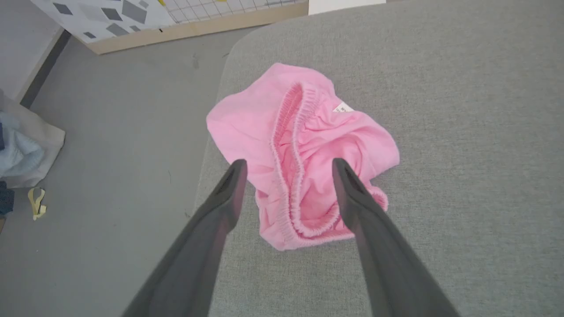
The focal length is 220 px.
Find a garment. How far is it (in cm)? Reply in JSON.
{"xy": [246, 127], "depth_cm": 20.4}
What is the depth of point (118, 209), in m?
0.729
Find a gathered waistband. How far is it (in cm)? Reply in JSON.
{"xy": [283, 132], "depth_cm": 17.7}
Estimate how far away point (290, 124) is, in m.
0.176
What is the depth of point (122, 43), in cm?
100.8
